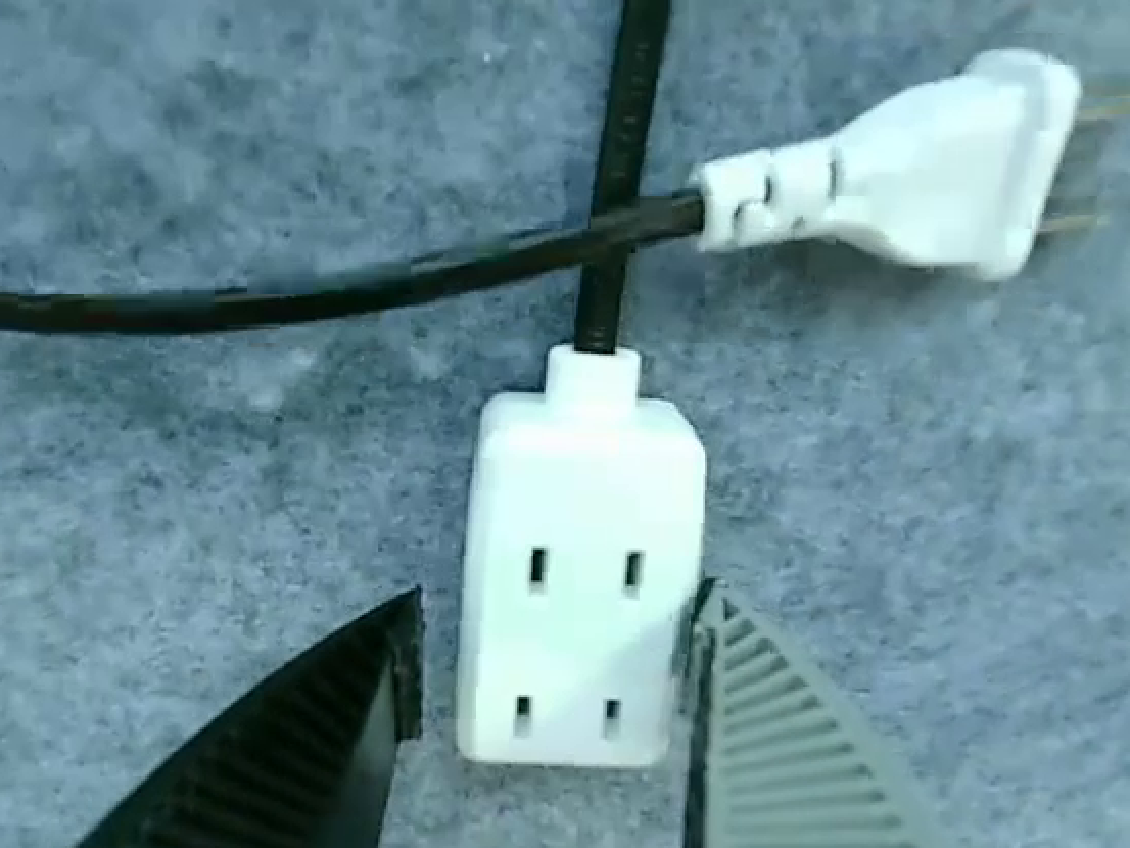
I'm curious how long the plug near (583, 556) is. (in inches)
Estimated 2.2 inches.
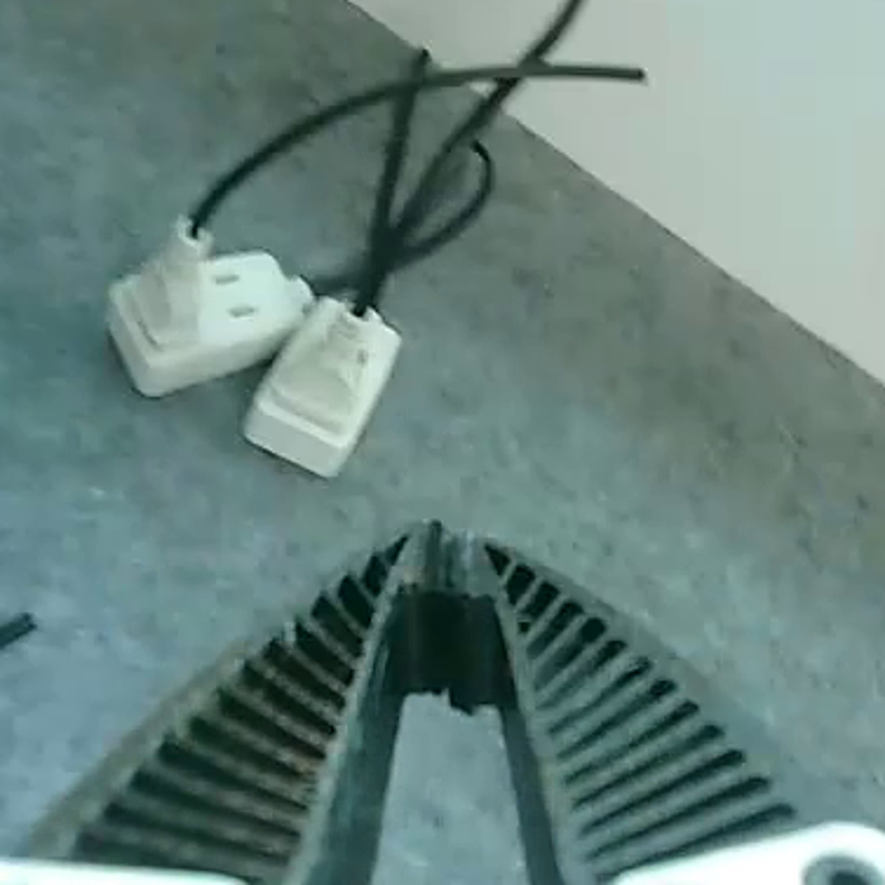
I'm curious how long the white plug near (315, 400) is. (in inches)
Estimated 1.8 inches.
